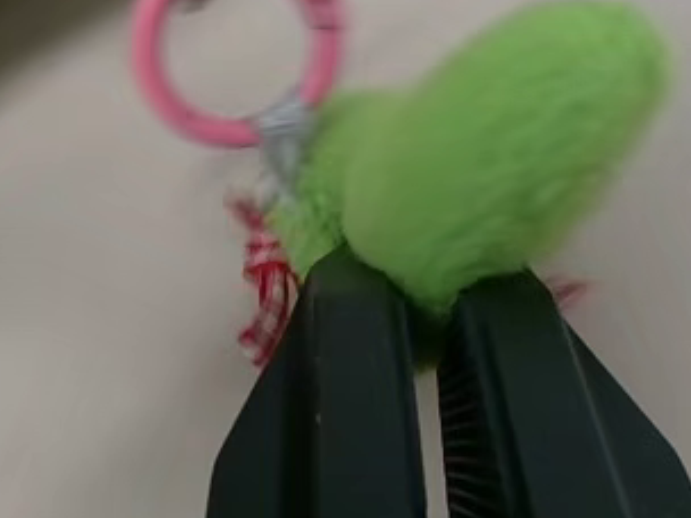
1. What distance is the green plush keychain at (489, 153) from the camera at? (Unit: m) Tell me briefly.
The green plush keychain at (489, 153) is at a depth of 0.076 m.
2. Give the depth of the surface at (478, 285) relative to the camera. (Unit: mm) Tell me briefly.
The surface at (478, 285) sits 79 mm from the camera.
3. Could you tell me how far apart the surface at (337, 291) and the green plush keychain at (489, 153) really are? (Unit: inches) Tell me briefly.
Going straight from the surface at (337, 291) to the green plush keychain at (489, 153) covers 0.7 in.
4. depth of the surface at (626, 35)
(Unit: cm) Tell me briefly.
The camera sees the surface at (626, 35) at a depth of 7.6 cm.
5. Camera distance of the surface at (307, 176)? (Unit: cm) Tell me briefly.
Looking through the camera, the surface at (307, 176) is about 9.5 cm away.
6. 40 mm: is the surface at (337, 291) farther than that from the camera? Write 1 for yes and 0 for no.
1
